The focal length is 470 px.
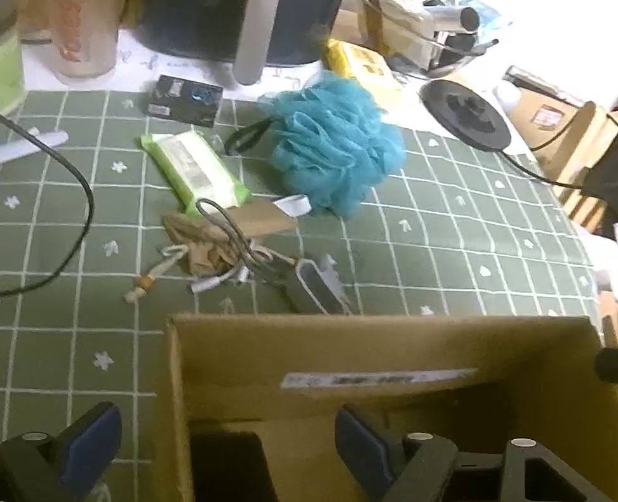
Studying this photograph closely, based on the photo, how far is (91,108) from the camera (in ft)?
1.502

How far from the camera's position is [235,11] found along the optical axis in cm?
49.4

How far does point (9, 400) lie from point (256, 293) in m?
0.216

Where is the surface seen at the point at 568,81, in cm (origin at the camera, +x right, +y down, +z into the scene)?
(69.9, -45.8, 106.0)

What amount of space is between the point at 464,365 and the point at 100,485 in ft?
0.822

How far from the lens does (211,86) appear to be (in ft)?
1.613

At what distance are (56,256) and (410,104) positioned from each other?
0.511m

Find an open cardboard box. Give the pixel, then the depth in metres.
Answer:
(550,388), 0.285 metres

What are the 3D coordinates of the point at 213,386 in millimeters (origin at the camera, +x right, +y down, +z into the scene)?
(-49, 71, 237)

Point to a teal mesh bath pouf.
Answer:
(331, 144)

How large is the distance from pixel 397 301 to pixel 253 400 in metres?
0.211

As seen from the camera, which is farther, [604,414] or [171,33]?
[171,33]

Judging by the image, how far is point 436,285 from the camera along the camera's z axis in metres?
0.466

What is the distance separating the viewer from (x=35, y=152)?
1.312 feet

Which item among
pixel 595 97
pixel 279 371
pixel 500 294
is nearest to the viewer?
pixel 279 371

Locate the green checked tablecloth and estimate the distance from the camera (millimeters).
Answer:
(455,235), 514 millimeters

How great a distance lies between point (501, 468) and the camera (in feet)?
0.277

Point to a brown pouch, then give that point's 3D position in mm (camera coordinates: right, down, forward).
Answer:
[220, 238], at (-71, -10, 376)

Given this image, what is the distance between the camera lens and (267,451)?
31.1 centimetres

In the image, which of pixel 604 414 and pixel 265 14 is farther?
pixel 265 14

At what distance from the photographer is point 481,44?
62.1cm
